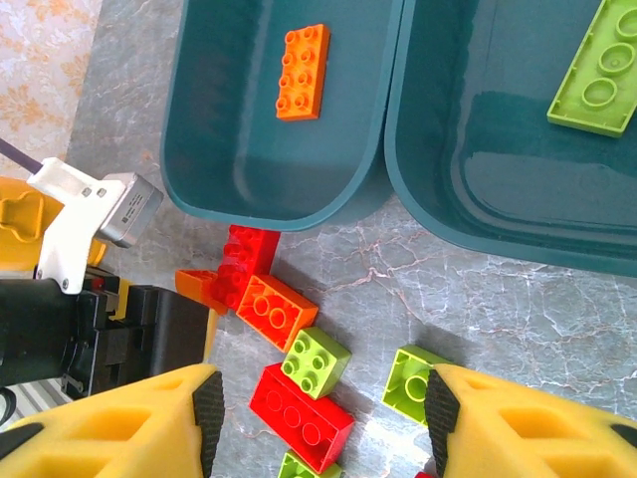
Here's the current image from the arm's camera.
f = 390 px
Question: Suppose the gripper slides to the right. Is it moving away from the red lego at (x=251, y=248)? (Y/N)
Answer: Y

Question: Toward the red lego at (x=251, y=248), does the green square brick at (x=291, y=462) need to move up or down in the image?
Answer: up

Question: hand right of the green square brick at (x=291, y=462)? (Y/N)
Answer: Y

